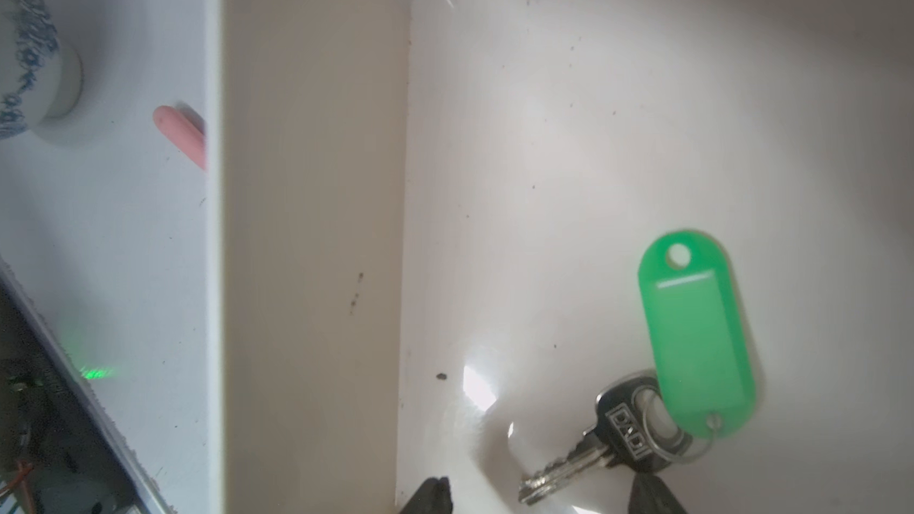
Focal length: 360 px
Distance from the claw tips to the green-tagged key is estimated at 7 centimetres.
